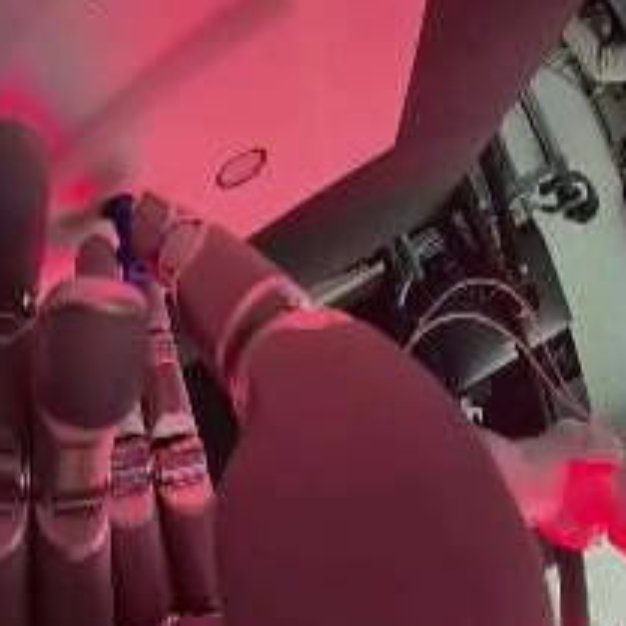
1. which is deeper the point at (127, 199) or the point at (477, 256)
The point at (477, 256).
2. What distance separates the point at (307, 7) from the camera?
104 millimeters.
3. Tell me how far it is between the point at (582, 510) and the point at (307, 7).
501 millimeters.
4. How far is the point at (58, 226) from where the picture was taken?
112 millimeters.
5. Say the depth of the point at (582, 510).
398 millimeters.
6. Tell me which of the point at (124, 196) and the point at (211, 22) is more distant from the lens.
The point at (124, 196).
